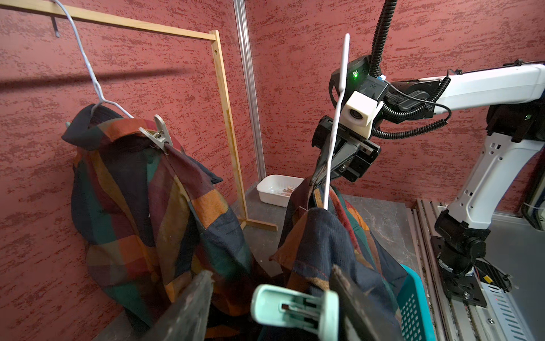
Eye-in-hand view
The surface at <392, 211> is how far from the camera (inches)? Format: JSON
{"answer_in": 29.2}
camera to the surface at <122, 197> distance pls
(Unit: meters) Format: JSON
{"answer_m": 0.334}
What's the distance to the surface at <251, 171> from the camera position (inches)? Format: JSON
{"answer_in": 40.9}
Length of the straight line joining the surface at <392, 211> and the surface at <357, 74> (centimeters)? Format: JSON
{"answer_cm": 62.2}
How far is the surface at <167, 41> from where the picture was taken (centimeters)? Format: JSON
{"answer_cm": 55.6}
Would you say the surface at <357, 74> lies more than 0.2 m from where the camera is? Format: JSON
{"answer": true}
